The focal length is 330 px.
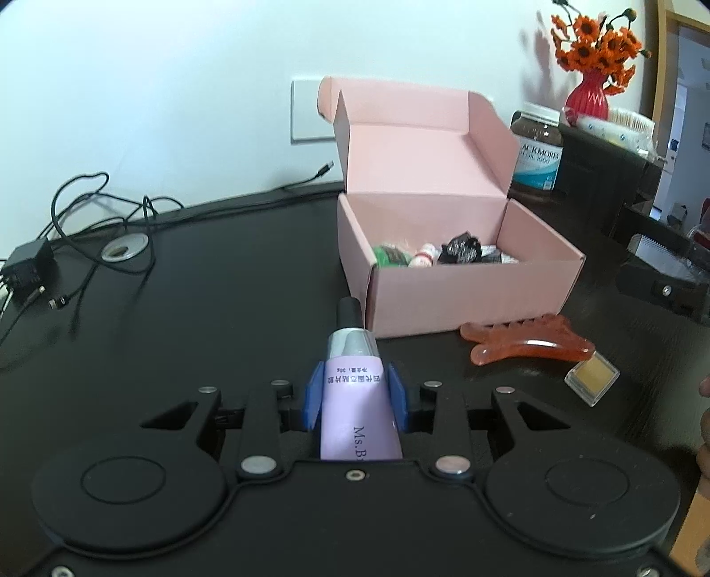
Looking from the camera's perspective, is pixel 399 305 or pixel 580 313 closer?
pixel 399 305

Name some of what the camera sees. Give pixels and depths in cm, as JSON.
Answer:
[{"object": "open pink cardboard box", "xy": [466, 289], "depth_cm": 20.2}, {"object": "orange translucent comb", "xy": [528, 344], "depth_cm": 20.1}, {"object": "black table", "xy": [222, 275], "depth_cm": 26.8}]

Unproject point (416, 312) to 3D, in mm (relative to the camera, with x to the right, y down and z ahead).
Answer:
(38, 14, 206)

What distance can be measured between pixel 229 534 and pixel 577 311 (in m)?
0.31

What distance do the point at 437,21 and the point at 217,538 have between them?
64.5 cm

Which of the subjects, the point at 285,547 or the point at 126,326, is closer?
the point at 285,547

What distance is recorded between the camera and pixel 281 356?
201 millimetres

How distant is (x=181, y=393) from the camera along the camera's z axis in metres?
0.17

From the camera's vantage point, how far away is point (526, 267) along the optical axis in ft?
0.66

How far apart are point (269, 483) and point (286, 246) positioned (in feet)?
0.91

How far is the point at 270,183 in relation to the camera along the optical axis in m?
0.45

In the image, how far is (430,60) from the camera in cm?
45.5

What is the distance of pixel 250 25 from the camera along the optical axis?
31.5cm

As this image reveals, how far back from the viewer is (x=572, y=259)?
22.4 centimetres

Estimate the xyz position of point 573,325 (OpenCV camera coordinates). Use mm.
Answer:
(186, 30, 239)

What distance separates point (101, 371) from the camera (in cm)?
17.0

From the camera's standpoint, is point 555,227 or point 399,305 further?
point 555,227

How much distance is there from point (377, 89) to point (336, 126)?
0.10 metres
